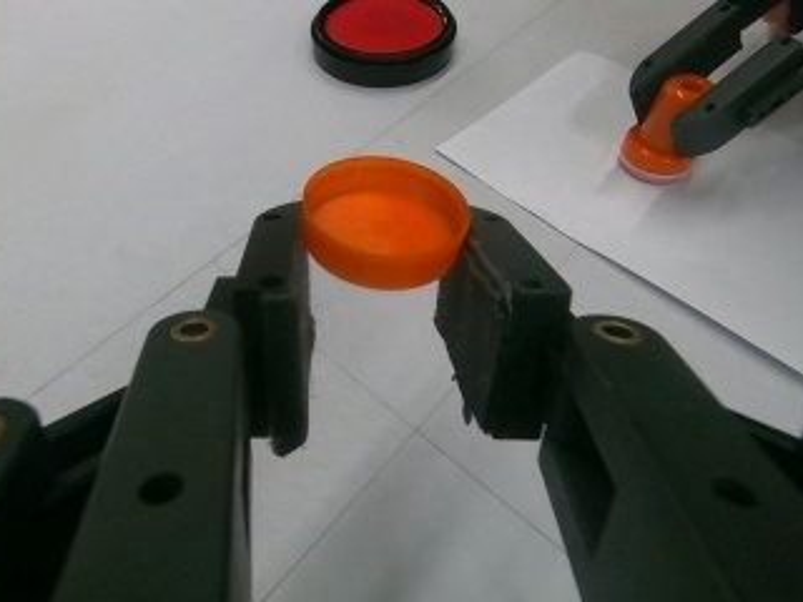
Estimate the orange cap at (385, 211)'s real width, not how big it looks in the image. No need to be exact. roughly 3 centimeters
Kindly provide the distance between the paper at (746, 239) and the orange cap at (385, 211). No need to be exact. roughly 15 centimeters
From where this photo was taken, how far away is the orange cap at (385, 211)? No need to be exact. roughly 11 centimeters
